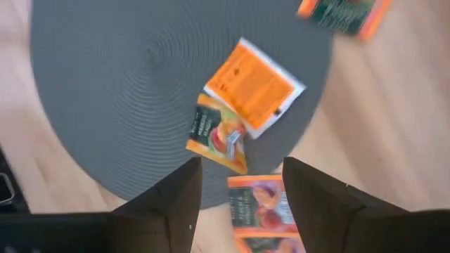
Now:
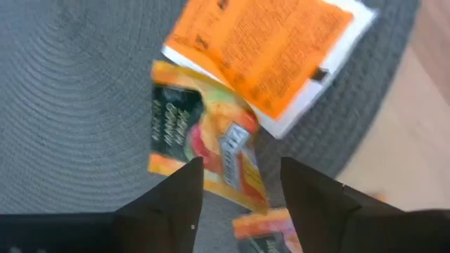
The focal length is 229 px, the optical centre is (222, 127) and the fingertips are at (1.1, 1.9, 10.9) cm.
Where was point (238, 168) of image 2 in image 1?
[234, 150]
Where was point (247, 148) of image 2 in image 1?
[239, 141]
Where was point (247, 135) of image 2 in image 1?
[240, 135]
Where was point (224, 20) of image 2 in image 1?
[236, 80]
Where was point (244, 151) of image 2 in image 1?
[238, 143]
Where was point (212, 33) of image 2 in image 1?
[230, 84]
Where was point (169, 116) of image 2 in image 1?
[202, 121]
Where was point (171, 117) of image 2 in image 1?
[203, 121]
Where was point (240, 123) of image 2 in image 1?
[238, 130]
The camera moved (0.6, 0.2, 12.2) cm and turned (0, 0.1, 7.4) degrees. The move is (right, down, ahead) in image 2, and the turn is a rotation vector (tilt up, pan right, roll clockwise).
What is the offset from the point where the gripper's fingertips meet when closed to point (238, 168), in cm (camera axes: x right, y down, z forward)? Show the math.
Match in image 1: (234, 150)
Lens distortion: small
With the camera's turn undone = (234, 150) rotated by (0, -0.1, -7.4) degrees = (236, 148)
Shift in y = 148 - 168 = -20 px
Pixels from centre = 148 - 127 = 21 px
Depth = (focal length · move down - pixels from centre · move ahead) / shift = (229 · 0.2 - 21 · 12.2) / (-20) = (45.8 - 256.2) / (-20) = -210.4 / (-20) = 10.5 cm
Right of the camera = (x - centre x) · depth / focal length = (238 - 222) · 10.5 / 229 = 0.7 cm
Down from the camera = (y - centre y) · depth / focal length = (168 - 127) · 10.5 / 229 = 1.9 cm
From the fingertips = (right, down, depth) - fingertips = (0.7, 1.9, 10.5) - (1.1, 1.9, 10.9) = (-0.4, 0.0, -0.4) cm
Between the fingers? yes
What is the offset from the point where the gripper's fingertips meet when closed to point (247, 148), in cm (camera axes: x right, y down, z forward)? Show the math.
Match in image 1: (239, 141)
Lens distortion: small
With the camera's turn undone = (239, 141) rotated by (0, -0.1, -7.4) degrees = (240, 139)
Shift in y = 139 - 148 = -9 px, too small to triangulate
Depth by eye ≈ 10.4 cm
Right of the camera = (x - centre x) · depth / focal length = (247 - 222) · 10.4 / 229 = 1.1 cm
Down from the camera = (y - centre y) · depth / focal length = (148 - 127) · 10.4 / 229 = 1.0 cm
From the fingertips = (right, down, depth) - fingertips = (1.1, 1.0, 10.4) - (1.1, 1.9, 10.9) = (0.0, -0.9, -0.5) cm
Between the fingers? maybe
